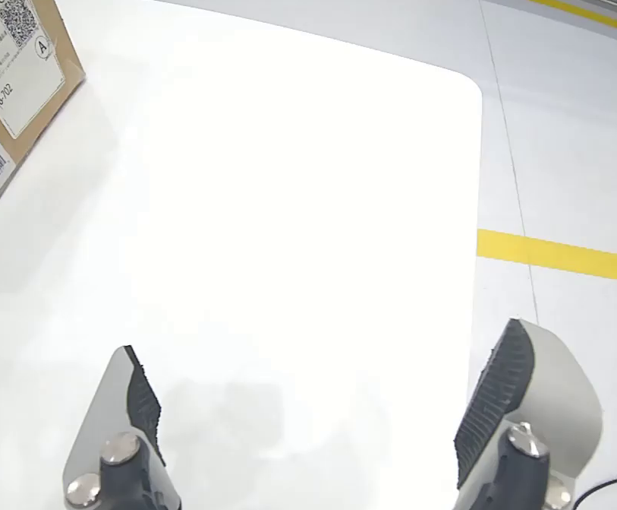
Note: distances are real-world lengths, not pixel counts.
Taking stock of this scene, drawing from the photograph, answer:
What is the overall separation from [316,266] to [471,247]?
0.124 meters

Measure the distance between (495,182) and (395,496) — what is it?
1191 millimetres

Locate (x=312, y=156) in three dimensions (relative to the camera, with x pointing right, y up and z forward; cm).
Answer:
(0.2, 7.9, 31.5)

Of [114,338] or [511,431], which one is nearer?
[511,431]

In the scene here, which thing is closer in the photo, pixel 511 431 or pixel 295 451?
pixel 511 431

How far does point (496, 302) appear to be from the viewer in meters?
0.955

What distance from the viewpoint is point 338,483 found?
192 millimetres

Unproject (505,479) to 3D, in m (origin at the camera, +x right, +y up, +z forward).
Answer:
(0.037, -0.043, 0.062)

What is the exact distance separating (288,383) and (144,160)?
0.207 metres

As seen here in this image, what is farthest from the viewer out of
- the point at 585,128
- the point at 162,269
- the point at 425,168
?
the point at 585,128

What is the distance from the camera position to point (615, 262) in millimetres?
1029

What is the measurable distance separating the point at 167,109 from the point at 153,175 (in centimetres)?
7.3

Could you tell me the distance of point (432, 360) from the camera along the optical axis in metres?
0.231

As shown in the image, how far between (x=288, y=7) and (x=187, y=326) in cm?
168.7

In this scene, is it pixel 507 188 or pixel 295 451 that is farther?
pixel 507 188

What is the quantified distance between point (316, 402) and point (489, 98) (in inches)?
58.69

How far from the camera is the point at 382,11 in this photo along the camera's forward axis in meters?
1.597

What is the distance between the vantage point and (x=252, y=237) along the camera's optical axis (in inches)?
10.68

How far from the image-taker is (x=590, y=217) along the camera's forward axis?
112.3 cm

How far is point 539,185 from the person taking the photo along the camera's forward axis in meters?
1.179

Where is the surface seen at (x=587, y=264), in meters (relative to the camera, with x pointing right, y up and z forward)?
(0.827, -0.026, 1.018)

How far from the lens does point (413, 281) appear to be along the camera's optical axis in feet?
0.854

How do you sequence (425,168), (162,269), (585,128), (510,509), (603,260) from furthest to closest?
(585,128) > (603,260) > (425,168) > (162,269) > (510,509)
